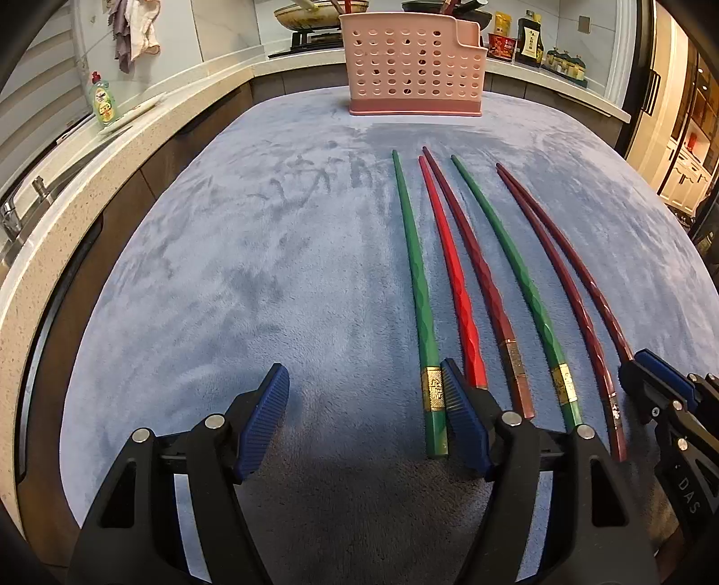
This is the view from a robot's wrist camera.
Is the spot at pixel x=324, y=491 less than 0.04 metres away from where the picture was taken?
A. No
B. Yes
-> A
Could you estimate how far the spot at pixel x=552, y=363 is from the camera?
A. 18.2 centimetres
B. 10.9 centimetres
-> B
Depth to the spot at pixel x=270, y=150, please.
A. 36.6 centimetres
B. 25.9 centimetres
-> B
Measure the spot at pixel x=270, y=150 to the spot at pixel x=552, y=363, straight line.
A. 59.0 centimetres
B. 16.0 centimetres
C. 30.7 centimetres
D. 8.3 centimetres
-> C
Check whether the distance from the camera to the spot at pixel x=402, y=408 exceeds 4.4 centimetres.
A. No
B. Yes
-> B
